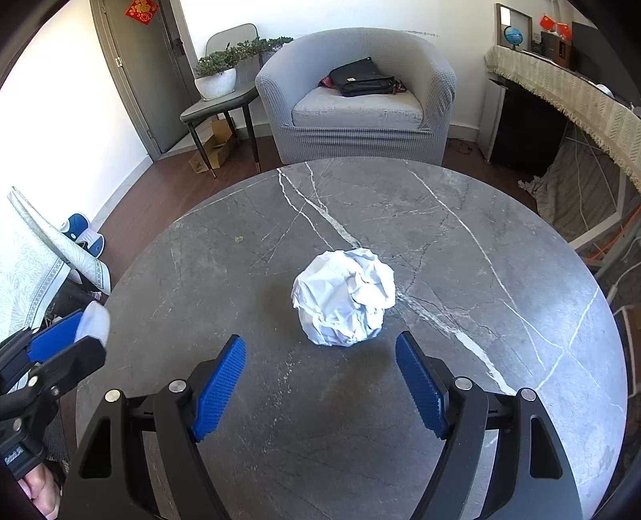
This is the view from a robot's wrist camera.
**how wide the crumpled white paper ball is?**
around 0.049 m

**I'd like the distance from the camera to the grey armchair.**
around 0.781 m

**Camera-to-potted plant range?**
around 0.844 m

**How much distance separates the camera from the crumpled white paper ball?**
around 0.104 m

